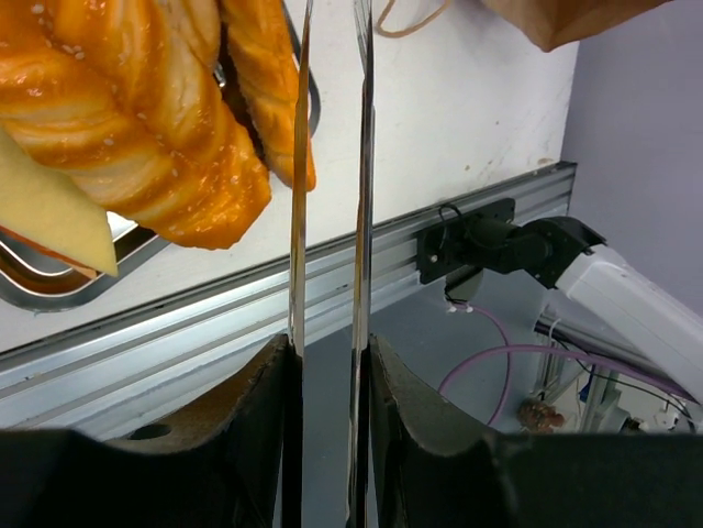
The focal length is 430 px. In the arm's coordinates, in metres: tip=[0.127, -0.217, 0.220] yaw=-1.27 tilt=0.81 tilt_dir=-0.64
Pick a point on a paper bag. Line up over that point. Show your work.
Paper bag: pixel (553, 22)
Where the gripper would land: (178, 232)
Offset right in the image ≈ 0.380 m
Offset up in the image ≈ 0.142 m
Image right, in the arm's axes = (cos(yaw), sin(yaw)) = (cos(-1.27), sin(-1.27)) = (0.296, -0.955)
Image up, in the arm's axes = (-sin(yaw), cos(yaw)) = (0.955, 0.296)
Move = offset right * image right + offset up * image up = 0.380 * (0.296, -0.955) + 0.142 * (0.955, 0.296) = (0.248, -0.321) m
New position = tip + move = (0.127, -0.217) + (0.248, -0.321) = (0.375, -0.538) m
Distance to move = sqrt(0.248^2 + (-0.321)^2) = 0.406 m
Lined up before the move (within 0.02 m)? 0.406 >= 0.02, so no
